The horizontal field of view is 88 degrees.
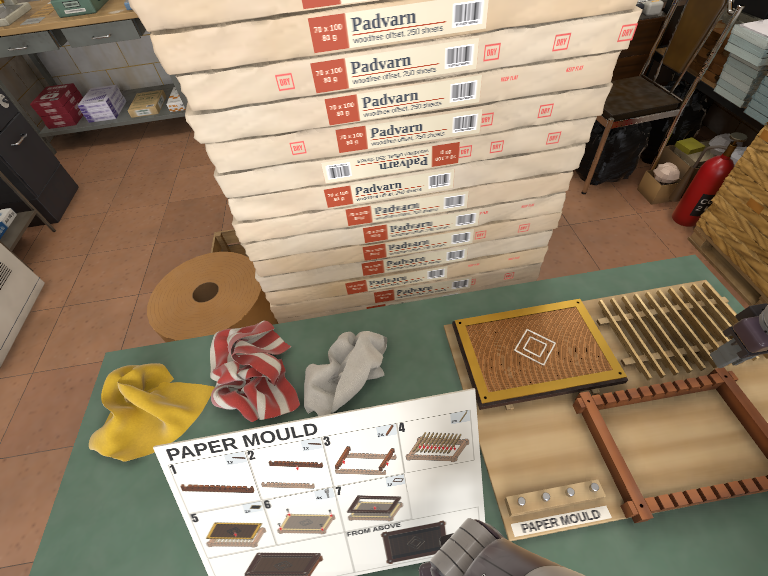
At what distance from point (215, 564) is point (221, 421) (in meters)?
0.269

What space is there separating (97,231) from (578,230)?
2.909 metres

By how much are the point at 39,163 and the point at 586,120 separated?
124.31 inches

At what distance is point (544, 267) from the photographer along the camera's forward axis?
2067 mm

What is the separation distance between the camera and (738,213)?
1802 mm

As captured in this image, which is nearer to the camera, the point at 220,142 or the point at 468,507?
the point at 468,507

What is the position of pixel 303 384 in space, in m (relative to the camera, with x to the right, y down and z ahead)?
(-0.169, 0.203, 0.843)

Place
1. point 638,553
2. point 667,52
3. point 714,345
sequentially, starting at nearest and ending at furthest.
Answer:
point 638,553, point 714,345, point 667,52

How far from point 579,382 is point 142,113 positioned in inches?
141.25

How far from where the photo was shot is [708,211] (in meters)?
1.963

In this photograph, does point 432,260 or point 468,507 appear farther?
point 432,260

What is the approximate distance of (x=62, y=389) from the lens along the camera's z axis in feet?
5.982

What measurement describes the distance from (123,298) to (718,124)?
3836 millimetres

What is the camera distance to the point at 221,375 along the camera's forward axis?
81.4 cm

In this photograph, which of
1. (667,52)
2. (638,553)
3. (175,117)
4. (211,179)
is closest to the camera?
(638,553)

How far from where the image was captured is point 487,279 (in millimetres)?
1023

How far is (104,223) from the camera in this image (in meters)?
2.584

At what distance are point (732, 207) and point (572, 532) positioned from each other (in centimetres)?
191.1

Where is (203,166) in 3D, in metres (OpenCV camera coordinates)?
(-1.319, -0.888, 2.927)

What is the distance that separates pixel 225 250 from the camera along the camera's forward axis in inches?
76.60

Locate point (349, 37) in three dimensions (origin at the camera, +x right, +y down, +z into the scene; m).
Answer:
(-0.048, -0.351, 0.561)

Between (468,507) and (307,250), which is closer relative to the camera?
(468,507)

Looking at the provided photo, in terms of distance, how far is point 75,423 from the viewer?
1712 millimetres
